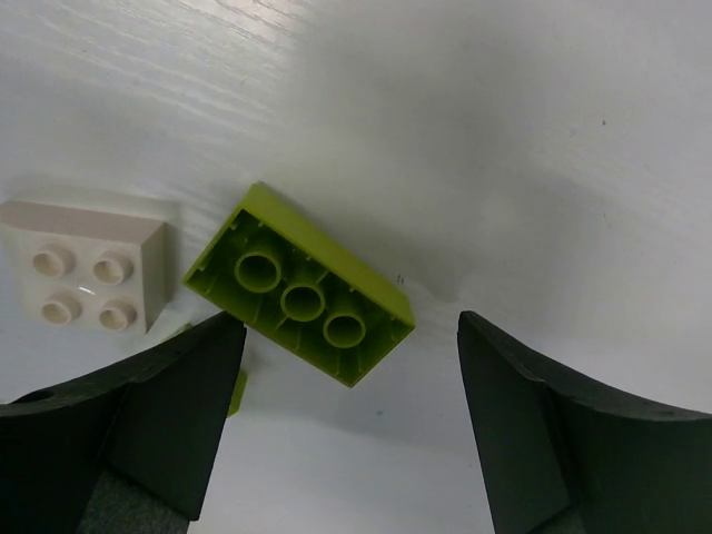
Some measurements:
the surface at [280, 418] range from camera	17.8 cm.
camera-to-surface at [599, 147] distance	13.5 cm.
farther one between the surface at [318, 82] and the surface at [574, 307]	The surface at [574, 307].
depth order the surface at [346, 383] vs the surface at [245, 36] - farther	The surface at [346, 383].
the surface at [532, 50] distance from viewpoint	12.2 cm.
